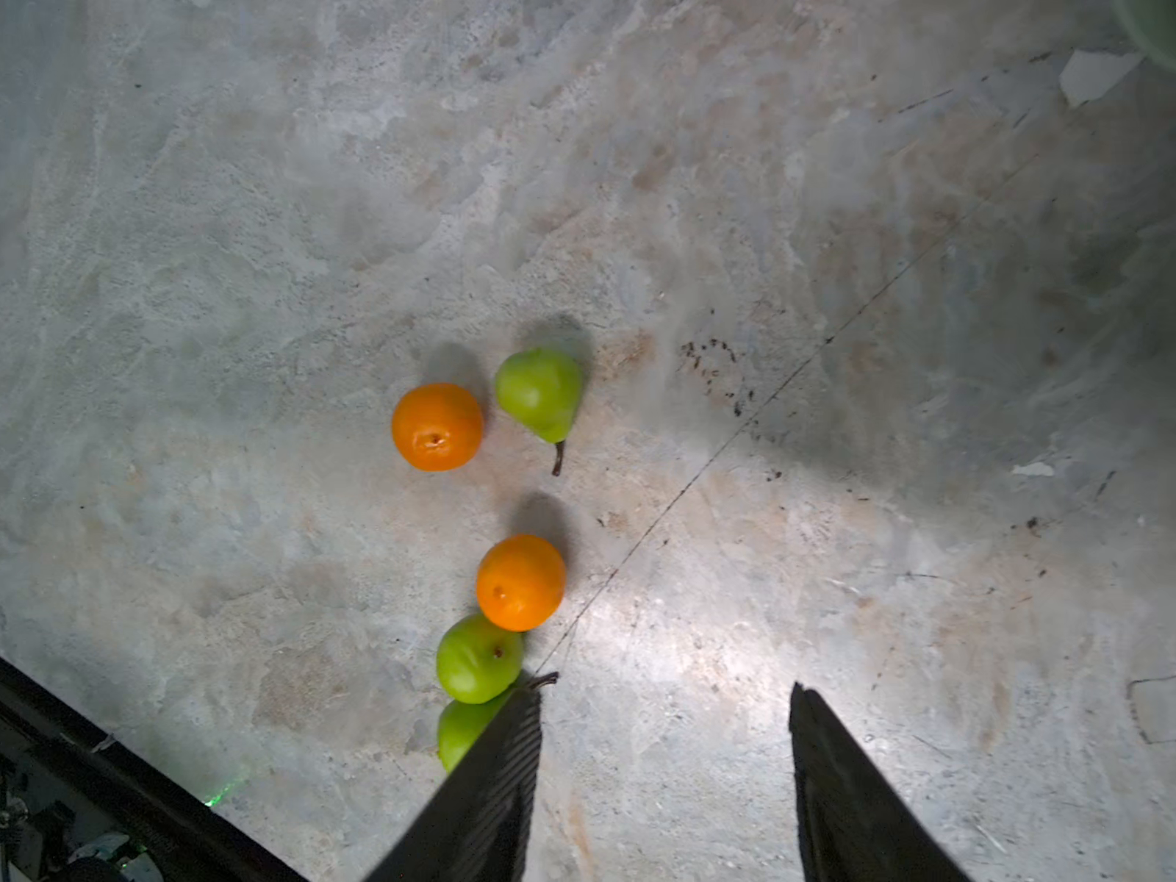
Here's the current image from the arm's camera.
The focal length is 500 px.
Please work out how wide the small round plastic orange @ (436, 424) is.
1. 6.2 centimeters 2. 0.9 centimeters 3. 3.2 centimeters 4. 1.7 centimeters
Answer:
3.
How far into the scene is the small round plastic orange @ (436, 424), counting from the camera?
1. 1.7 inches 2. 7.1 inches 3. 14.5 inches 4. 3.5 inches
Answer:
2.
